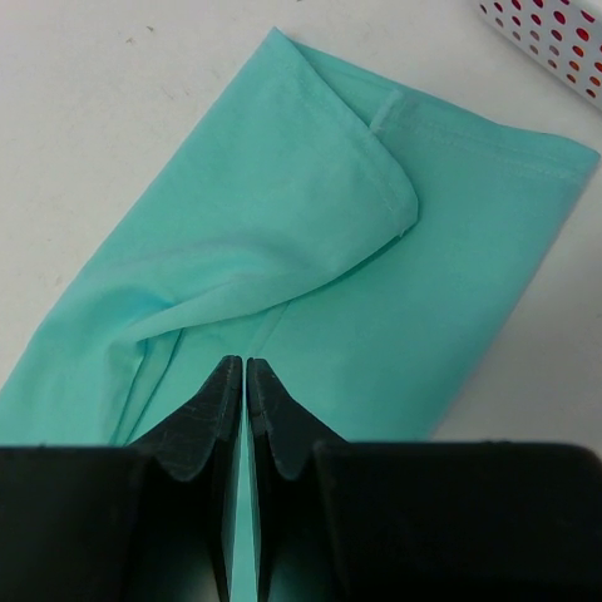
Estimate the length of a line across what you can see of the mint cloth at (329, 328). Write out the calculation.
Physical size ≈ 21.5 cm
Endpoints: (139, 201), (447, 406)
Apparent size = sqrt((447 - 139)^2 + (406 - 201)^2) = 370 px
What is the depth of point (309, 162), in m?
0.28
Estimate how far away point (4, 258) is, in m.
0.35
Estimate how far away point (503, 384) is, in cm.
23.2
